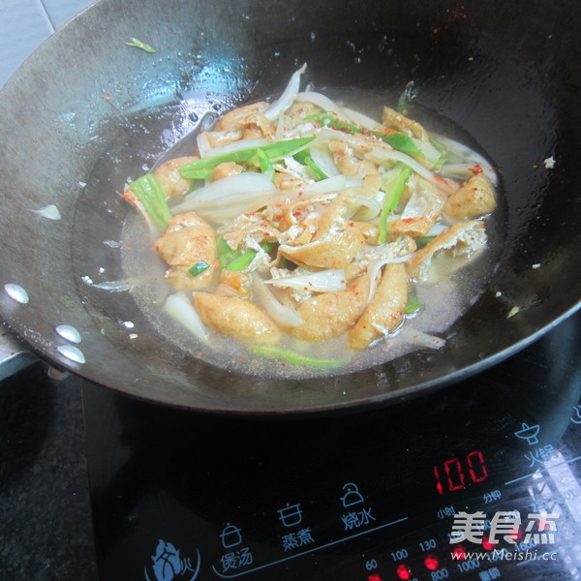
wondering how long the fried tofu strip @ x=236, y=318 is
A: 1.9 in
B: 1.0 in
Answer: A
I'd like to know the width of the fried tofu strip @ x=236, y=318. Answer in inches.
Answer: 0.8 in
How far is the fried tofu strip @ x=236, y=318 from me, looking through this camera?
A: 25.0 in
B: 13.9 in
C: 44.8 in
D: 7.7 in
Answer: B
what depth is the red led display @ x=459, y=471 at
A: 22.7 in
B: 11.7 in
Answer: B
